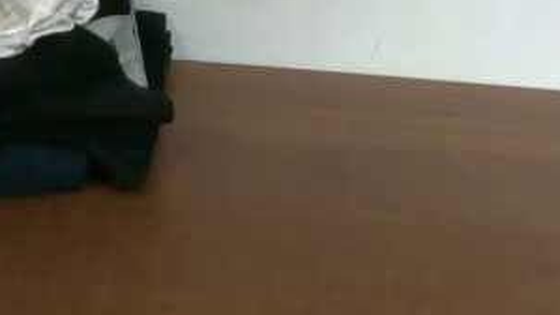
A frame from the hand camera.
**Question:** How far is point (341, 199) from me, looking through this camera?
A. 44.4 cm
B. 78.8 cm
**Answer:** A.

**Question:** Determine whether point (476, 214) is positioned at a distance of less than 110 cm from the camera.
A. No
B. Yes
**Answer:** B.

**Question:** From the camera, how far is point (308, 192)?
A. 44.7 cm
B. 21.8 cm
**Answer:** A.

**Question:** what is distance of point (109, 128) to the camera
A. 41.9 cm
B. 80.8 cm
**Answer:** A.

